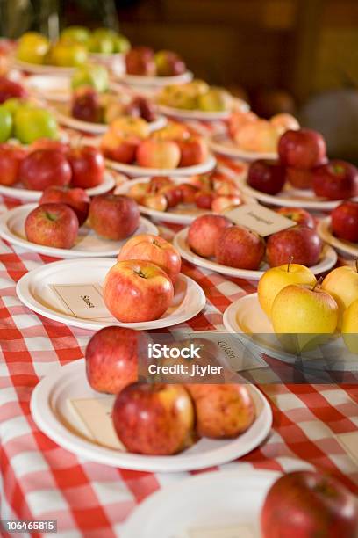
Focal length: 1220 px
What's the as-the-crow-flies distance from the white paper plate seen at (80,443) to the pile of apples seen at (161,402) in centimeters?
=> 9
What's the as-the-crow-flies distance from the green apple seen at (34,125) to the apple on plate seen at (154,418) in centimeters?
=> 104
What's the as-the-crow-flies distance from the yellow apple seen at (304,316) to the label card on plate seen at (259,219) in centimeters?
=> 35
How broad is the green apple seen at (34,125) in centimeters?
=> 7
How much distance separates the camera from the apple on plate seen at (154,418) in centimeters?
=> 111
